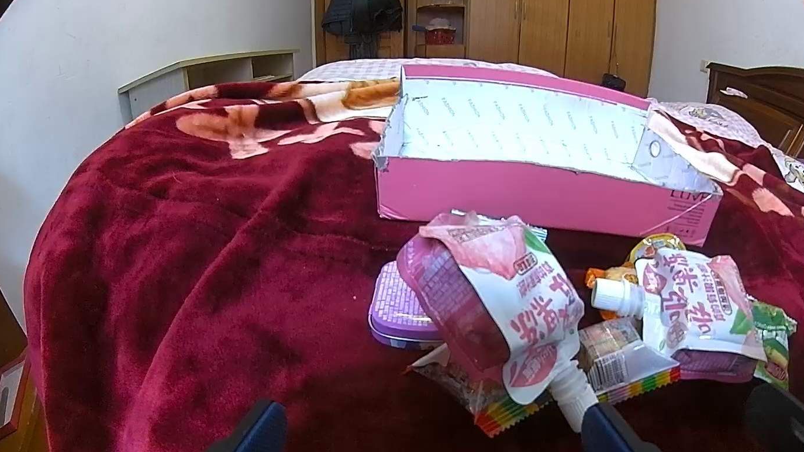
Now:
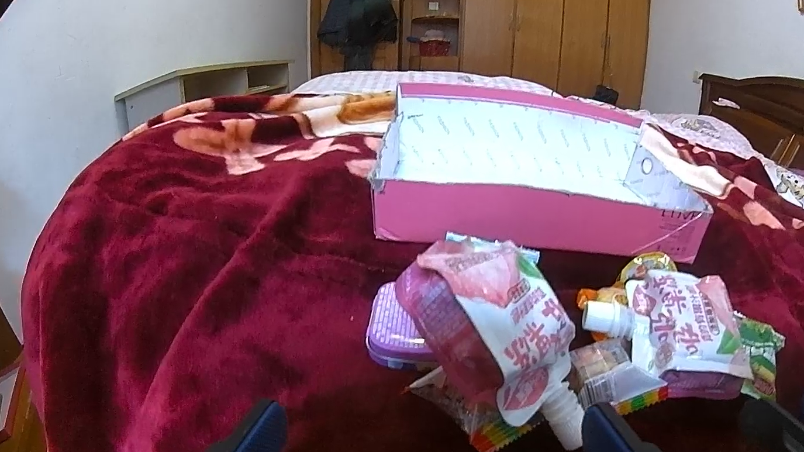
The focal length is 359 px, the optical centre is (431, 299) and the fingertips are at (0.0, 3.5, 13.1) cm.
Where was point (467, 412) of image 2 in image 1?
[471, 391]
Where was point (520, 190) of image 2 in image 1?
[527, 167]
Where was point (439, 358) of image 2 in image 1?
[442, 334]
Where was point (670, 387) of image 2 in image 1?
[682, 369]
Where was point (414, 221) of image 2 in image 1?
[418, 200]
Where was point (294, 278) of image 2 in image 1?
[296, 257]
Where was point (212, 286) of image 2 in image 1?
[212, 267]
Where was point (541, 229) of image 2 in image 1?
[548, 208]
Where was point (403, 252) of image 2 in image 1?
[407, 231]
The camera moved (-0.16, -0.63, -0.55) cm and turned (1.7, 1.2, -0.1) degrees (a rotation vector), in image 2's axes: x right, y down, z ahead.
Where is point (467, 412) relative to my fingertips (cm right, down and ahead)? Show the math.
In image 1: (471, 391)
Lens distortion: too large to triangulate
Depth by eye ≈ 14.3 cm
Right of the camera ≈ 1.5 cm
Down from the camera ≈ 4.7 cm
Offset = (right, down, depth) - fingertips = (1.5, 4.7, 14.3) - (0.0, 3.5, 13.1) = (1.5, 1.2, 1.2) cm
Would closing now pinch that exact spot? maybe
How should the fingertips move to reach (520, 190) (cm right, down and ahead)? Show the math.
In image 1: (527, 167)
Lens distortion: too large to triangulate
Depth by eye ≈ 22.2 cm
Right of the camera ≈ 5.8 cm
Down from the camera ≈ -7.2 cm
Offset = (right, down, depth) - fingertips = (5.8, -7.2, 22.2) - (0.0, 3.5, 13.1) = (5.8, -10.7, 9.1) cm
Would closing now pinch that exact spot? no
